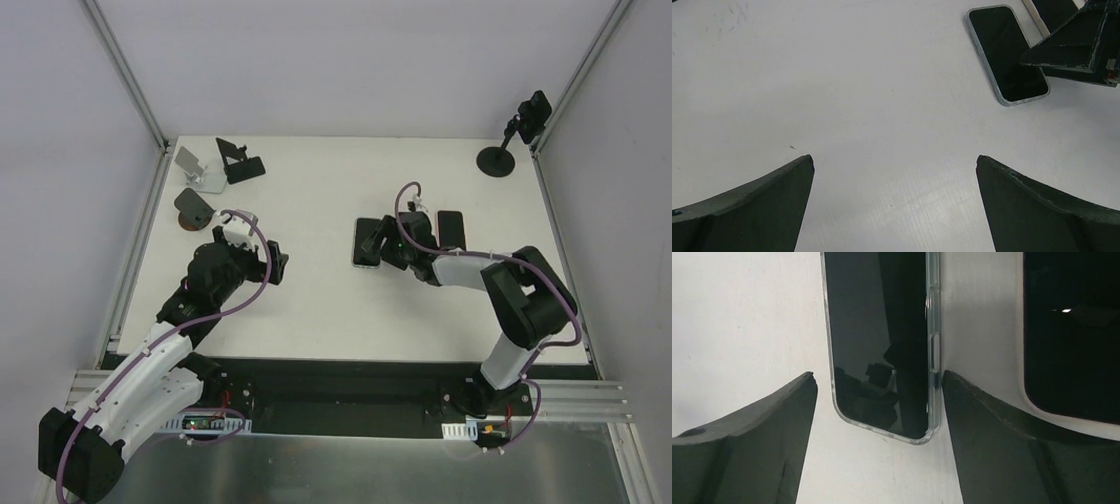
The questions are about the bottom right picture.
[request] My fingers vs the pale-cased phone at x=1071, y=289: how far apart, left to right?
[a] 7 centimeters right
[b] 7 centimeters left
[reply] a
